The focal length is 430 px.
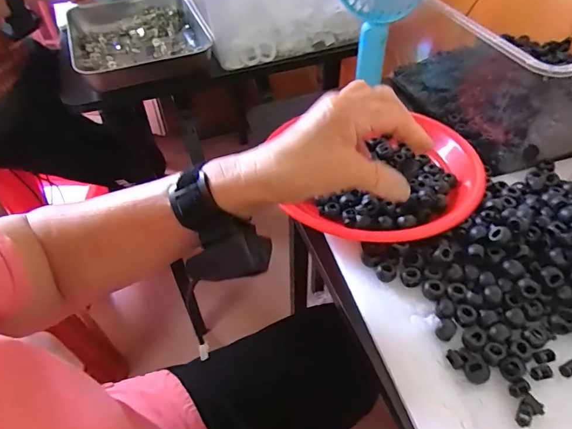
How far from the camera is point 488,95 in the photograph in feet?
1.782

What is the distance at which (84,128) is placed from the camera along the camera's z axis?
980mm

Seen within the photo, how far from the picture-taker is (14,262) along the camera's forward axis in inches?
11.95

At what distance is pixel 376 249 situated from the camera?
0.387 metres

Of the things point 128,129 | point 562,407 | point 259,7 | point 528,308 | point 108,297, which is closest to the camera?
point 562,407

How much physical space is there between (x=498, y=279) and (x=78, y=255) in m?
0.349

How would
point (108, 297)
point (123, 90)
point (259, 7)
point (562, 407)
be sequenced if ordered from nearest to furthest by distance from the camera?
1. point (562, 407)
2. point (123, 90)
3. point (259, 7)
4. point (108, 297)

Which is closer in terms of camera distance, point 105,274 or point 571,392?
point 571,392

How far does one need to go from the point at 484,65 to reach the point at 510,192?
0.240 metres

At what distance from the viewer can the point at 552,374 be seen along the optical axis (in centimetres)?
31.6

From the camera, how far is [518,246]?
0.366 meters

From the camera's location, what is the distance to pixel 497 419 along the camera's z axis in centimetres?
30.4

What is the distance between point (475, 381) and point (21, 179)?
2.965ft

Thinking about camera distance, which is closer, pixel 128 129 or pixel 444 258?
pixel 444 258

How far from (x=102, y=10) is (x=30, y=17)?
0.422ft

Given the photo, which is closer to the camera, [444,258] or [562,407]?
[562,407]

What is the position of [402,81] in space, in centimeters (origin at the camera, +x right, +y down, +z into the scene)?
(16.4, -18.8, 60.6)

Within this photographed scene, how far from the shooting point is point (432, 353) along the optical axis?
1.106 ft

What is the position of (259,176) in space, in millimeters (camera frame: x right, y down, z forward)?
(-19, -27, 308)

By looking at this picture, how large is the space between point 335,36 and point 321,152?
0.449 metres

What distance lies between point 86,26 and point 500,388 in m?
0.778

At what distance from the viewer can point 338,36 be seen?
67.7 cm

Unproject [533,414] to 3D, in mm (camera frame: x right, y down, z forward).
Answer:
(172, 138, 297)
